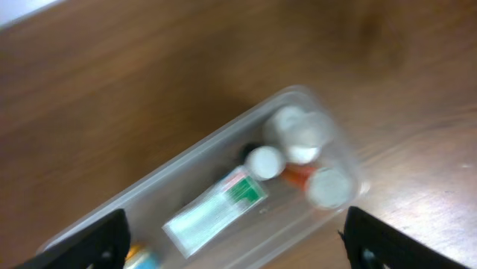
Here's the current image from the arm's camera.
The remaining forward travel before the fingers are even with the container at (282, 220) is 7.0 in.
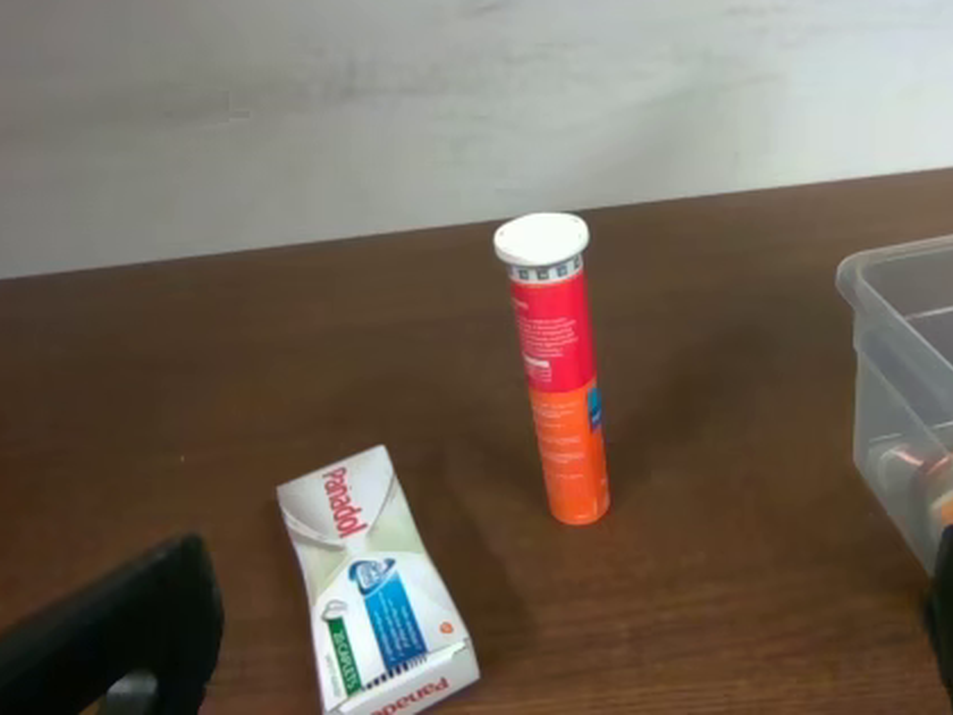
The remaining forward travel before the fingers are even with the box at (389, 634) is 4.1 in.
